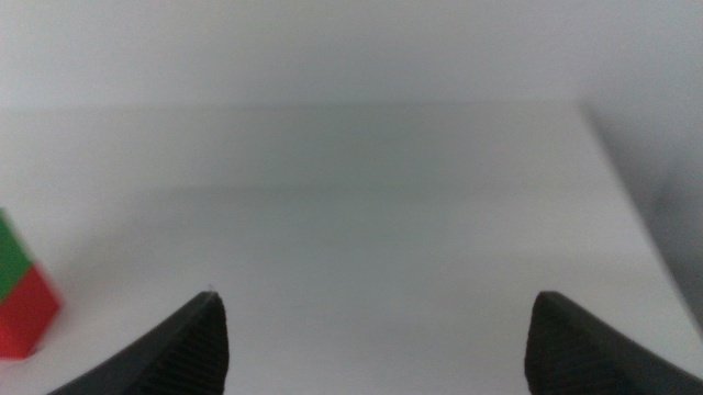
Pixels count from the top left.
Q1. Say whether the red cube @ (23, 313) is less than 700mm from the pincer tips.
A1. yes

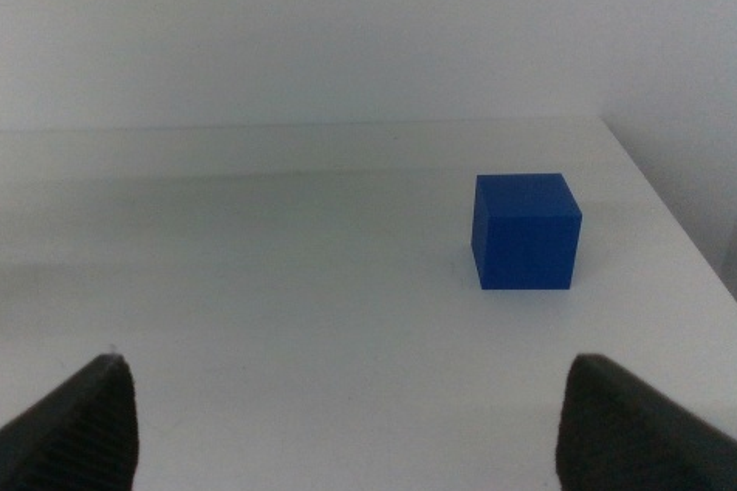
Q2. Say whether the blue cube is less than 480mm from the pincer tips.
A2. yes

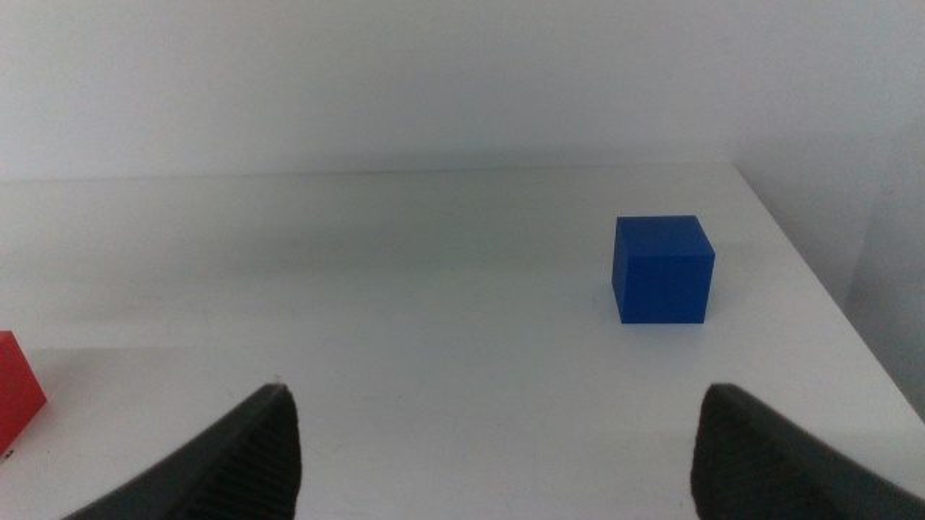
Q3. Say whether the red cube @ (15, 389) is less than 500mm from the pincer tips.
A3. yes

